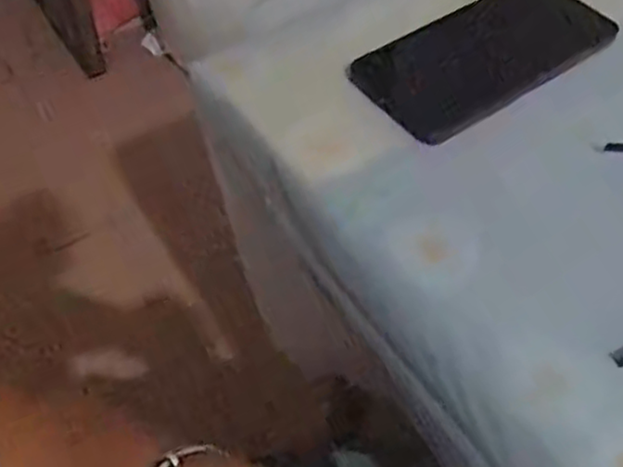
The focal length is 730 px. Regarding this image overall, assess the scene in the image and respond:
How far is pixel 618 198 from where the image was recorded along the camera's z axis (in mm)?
385

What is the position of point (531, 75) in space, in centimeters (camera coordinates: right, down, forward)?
(13.4, -9.7, 44.1)

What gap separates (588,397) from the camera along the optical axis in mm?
326

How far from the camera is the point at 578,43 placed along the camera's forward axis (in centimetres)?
45.6

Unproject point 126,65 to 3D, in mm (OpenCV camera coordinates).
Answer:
(-328, -299, 1292)

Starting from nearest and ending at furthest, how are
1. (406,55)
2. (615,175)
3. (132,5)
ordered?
(615,175)
(406,55)
(132,5)

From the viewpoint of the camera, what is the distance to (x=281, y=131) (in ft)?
1.380

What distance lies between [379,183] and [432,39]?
122mm

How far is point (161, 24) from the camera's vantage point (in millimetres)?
1133

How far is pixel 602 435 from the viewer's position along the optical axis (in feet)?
1.039

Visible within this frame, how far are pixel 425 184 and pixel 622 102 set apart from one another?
13.4cm

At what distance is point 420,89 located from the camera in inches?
16.87

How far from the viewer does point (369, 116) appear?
416mm

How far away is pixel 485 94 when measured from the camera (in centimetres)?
42.9

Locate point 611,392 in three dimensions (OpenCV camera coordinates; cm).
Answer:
(13.4, 7.1, 32.7)

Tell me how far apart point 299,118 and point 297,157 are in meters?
0.035

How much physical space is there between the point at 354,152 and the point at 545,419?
16.9cm

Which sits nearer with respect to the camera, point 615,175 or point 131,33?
point 615,175

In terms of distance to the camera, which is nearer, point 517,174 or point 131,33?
point 517,174

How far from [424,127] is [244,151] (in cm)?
10.4

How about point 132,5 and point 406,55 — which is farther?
point 132,5

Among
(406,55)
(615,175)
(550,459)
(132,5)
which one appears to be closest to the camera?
(550,459)
